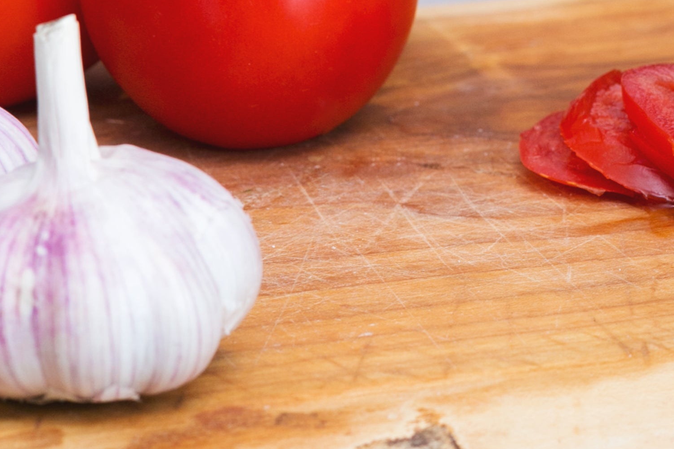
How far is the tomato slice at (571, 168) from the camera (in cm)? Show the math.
Endpoints: (554, 112), (623, 193)
Actual size: about 2.3 cm
Size in the image = sqrt((623 - 554)^2 + (193 - 112)^2) = 106 px
Focal length: about 4220 px
Depth = focal length * actual size / size in the image = 4220 * 2.3 / 106 = 91.6 cm
